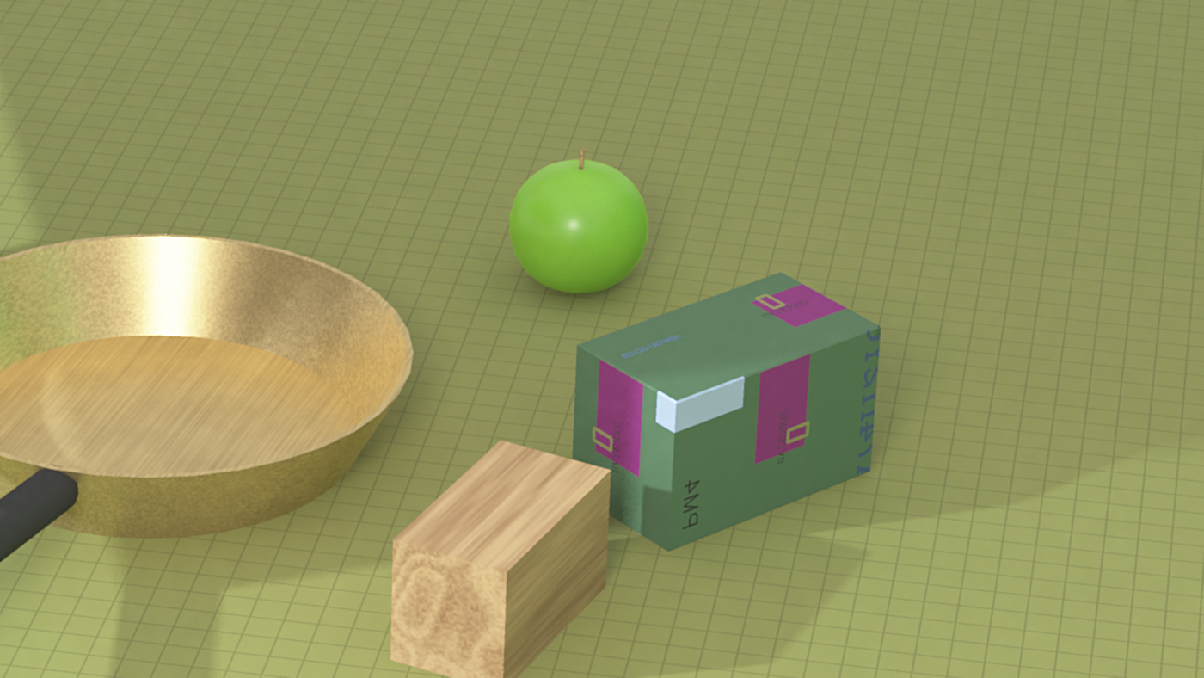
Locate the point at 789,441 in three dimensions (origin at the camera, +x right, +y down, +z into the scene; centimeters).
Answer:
(8.6, 4.7, 208.6)

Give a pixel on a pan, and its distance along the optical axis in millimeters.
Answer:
(182, 384), 2175 millimeters

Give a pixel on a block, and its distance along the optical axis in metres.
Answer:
[500,563], 1.929 metres

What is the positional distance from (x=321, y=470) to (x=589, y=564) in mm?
140

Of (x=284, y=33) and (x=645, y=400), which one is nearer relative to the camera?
(x=645, y=400)

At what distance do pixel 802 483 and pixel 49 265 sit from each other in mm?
386

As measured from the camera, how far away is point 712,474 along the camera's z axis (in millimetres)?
2059

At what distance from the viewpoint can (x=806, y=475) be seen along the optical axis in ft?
6.900

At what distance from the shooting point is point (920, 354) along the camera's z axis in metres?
2.240

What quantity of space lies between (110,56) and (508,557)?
67.2cm

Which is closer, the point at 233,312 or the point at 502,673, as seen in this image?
the point at 502,673

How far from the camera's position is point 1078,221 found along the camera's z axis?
7.801 feet

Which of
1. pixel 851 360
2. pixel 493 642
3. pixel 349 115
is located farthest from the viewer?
pixel 349 115

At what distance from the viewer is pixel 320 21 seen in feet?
8.421

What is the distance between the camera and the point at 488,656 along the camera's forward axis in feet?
6.384

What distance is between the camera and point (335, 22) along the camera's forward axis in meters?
2.566

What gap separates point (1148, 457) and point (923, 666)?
0.227 m

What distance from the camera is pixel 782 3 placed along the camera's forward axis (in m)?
2.615

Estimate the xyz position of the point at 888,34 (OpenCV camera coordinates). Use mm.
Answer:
(162, -171, 2581)
